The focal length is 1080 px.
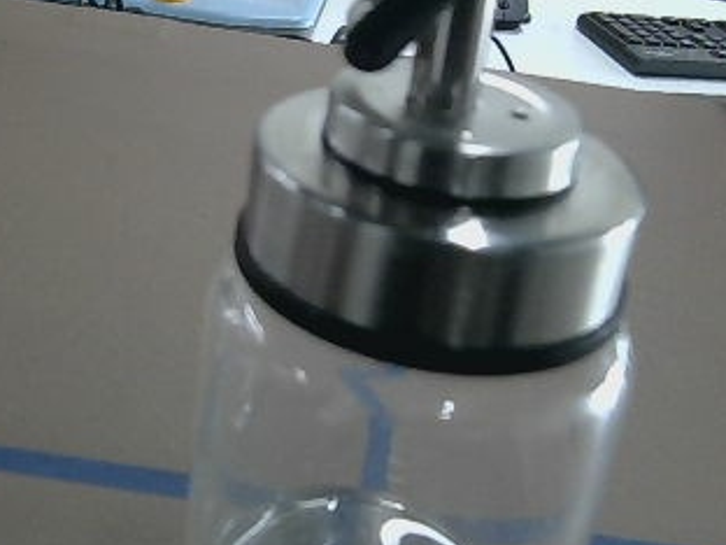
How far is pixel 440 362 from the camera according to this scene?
0.125 meters

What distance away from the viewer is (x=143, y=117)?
20.77 inches

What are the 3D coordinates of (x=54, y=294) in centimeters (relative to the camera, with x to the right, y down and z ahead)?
(-11.2, 0.8, 38.7)

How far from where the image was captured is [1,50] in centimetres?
57.2

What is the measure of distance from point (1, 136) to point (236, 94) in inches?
5.32

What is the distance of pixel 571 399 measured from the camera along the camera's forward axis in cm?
13.3

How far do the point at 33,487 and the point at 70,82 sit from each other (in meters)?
0.298

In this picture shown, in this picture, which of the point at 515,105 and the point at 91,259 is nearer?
the point at 515,105

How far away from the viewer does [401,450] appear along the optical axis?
0.131 metres

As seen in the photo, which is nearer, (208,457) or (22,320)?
(208,457)

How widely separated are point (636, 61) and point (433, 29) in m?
0.937

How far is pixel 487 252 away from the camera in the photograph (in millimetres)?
121

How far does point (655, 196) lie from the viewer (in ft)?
1.778

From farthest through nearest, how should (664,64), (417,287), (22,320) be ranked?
(664,64) > (22,320) > (417,287)

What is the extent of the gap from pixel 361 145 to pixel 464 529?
1.94 inches

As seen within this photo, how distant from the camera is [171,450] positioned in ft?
1.074

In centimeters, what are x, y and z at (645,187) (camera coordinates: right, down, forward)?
(14.3, -4.3, 55.2)

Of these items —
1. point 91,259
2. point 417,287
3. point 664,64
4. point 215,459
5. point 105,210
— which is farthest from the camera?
point 664,64

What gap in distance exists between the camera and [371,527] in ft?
0.447

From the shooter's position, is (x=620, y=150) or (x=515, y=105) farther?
(x=620, y=150)

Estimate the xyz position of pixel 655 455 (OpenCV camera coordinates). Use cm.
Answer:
(9.6, 6.0, 36.6)

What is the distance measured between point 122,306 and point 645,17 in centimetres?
87.1
